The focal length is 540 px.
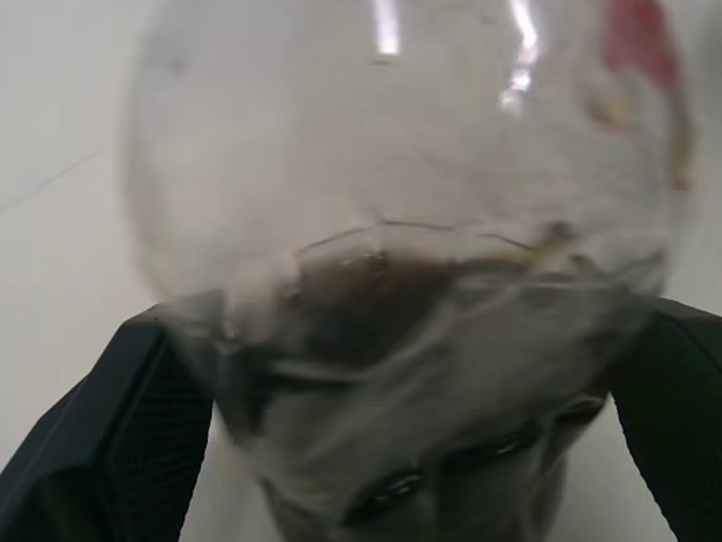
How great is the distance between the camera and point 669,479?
7.4 centimetres

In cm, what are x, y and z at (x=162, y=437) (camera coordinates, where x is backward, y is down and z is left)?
(-6.9, 2.1, 2.6)

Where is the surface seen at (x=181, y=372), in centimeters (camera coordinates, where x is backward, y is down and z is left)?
(-7.5, 1.4, 2.5)

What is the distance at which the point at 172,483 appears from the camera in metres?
0.070

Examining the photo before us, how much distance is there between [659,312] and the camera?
7.8 centimetres

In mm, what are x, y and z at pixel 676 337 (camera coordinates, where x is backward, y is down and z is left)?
(-74, 9, -44)

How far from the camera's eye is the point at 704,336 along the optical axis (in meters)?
0.071

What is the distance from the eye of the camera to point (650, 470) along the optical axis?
78 millimetres

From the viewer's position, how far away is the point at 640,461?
8.0 centimetres

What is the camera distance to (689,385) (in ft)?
0.233

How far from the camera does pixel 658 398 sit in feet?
0.253

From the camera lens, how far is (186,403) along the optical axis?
0.076 meters
